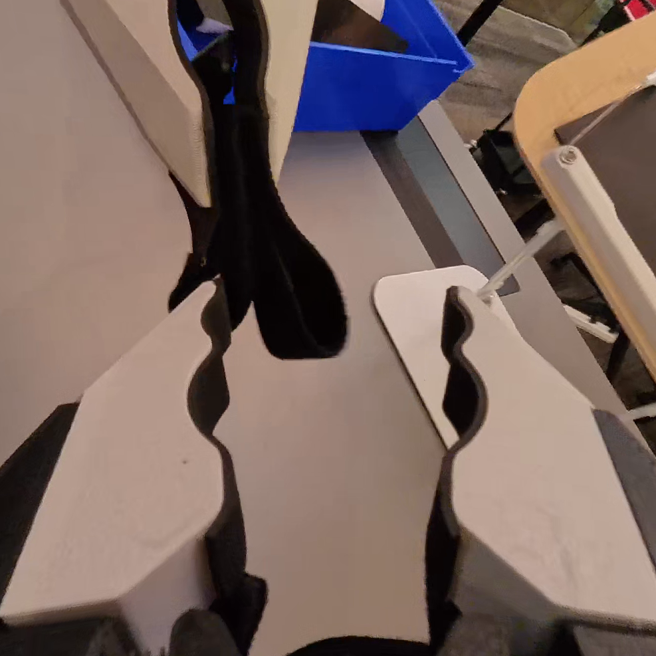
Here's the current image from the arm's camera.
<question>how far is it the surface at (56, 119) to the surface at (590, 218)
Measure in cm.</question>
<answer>35.7 cm</answer>
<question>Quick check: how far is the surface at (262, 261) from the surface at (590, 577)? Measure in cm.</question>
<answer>10.9 cm</answer>
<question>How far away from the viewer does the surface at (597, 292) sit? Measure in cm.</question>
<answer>215.4 cm</answer>
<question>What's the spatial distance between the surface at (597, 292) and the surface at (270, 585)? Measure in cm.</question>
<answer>219.4 cm</answer>
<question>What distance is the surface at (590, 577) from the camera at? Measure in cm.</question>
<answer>6.4 cm</answer>
